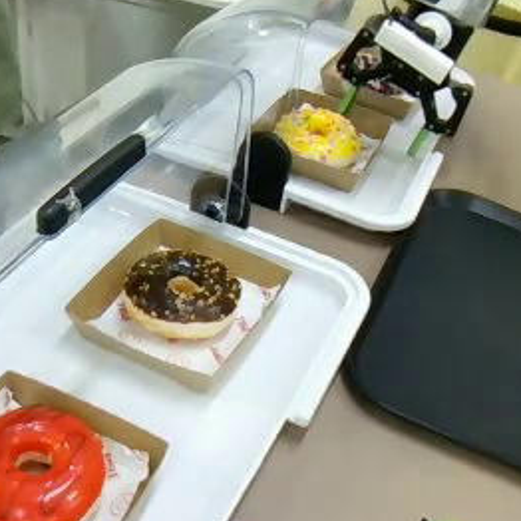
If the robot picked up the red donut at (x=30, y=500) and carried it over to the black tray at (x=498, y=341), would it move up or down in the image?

up

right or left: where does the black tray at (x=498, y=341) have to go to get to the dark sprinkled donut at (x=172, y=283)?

left

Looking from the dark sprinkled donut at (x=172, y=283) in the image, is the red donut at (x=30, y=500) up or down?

down

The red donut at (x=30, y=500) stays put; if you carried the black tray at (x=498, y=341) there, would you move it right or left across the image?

left

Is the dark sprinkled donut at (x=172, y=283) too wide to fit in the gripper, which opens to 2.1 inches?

yes

